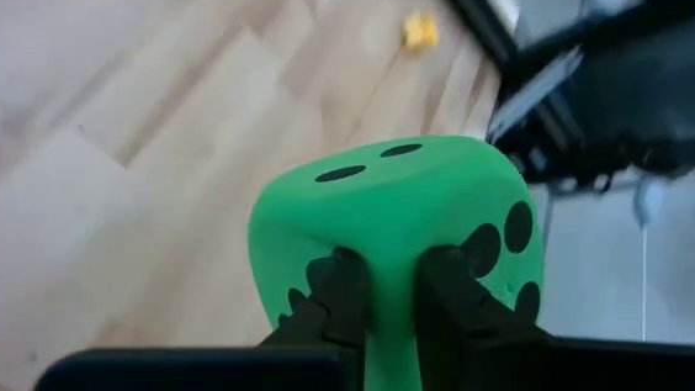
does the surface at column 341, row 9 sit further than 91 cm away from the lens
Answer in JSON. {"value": false}
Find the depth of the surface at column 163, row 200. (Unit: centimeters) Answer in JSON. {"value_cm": 26.4}
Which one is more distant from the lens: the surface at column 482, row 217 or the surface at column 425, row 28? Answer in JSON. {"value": "surface at column 425, row 28"}
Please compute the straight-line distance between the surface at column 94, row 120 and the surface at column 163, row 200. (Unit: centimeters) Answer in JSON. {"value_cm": 6.4}
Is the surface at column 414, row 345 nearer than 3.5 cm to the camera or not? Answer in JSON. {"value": false}
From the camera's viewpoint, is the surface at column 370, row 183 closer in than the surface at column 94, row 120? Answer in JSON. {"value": true}
